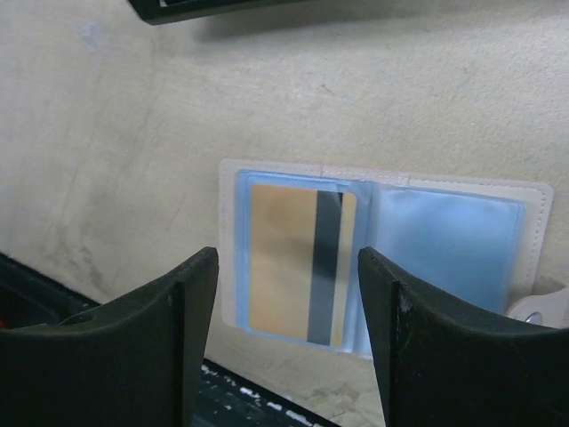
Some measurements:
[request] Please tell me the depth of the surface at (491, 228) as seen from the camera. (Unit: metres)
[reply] 0.160
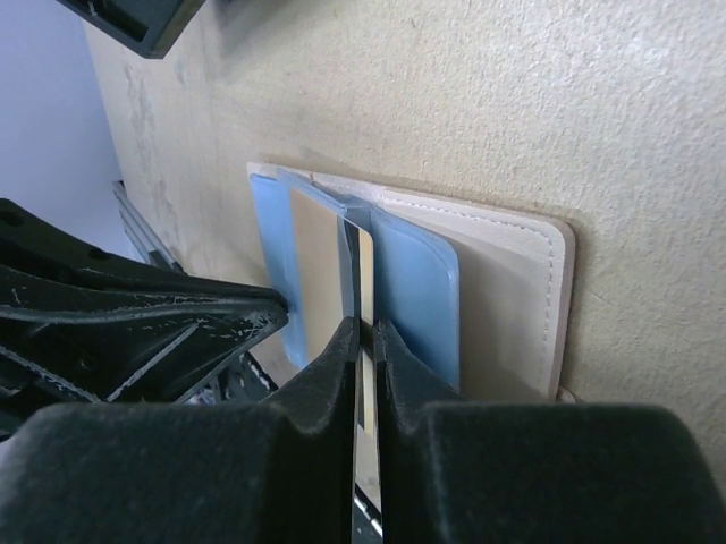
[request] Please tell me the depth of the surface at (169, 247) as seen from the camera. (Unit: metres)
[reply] 0.449
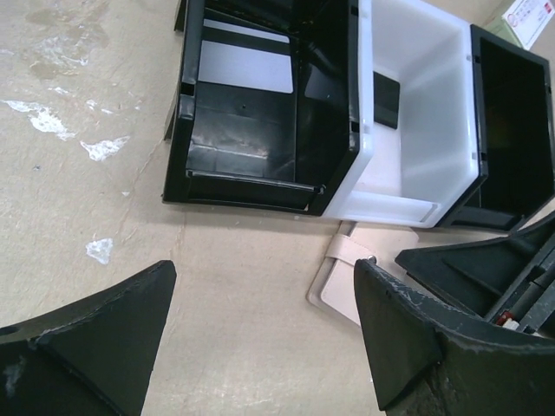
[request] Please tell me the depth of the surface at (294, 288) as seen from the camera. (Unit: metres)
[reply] 0.283
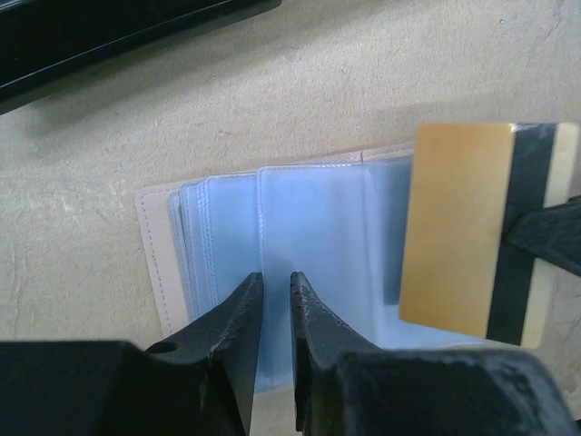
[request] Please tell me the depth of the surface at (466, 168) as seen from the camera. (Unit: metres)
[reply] 0.134
